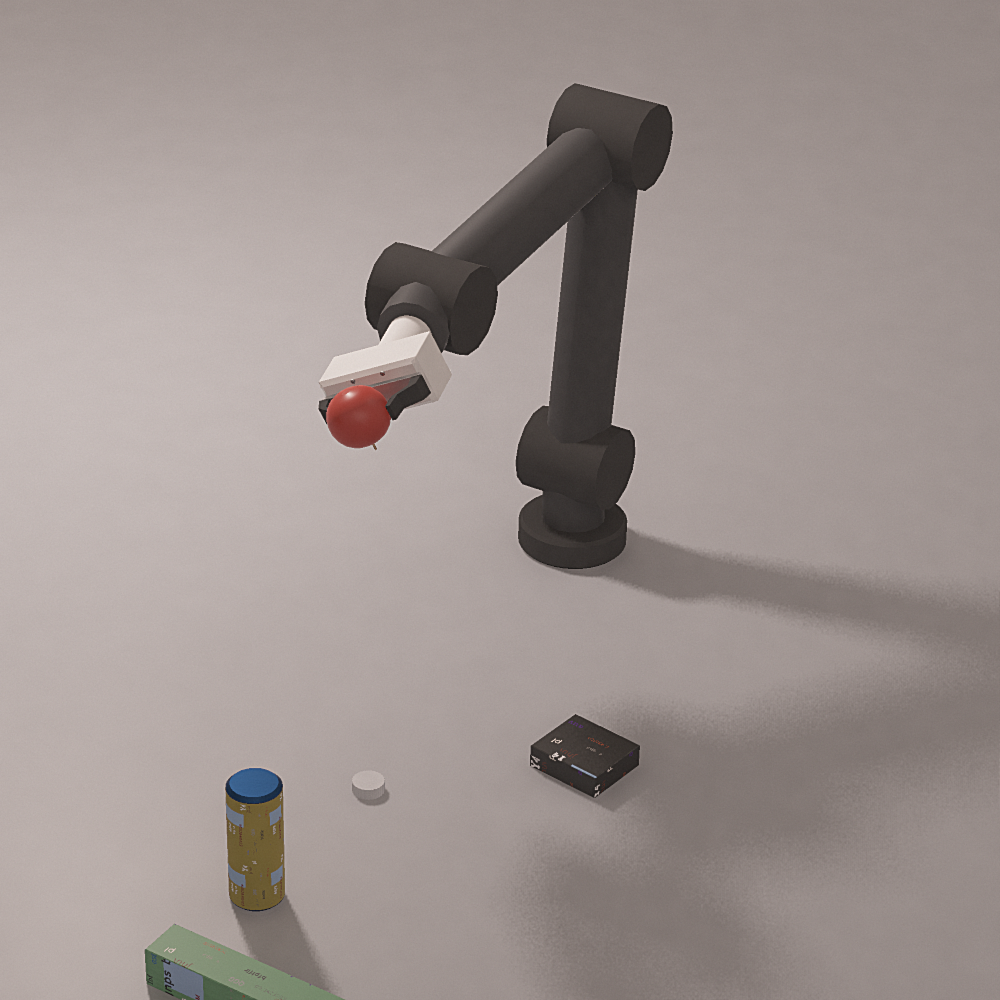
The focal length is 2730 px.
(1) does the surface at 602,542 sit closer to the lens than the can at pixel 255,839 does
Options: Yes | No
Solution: No
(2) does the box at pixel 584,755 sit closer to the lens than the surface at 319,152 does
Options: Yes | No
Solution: Yes
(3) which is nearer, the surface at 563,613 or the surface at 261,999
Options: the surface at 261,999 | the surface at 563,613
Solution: the surface at 261,999
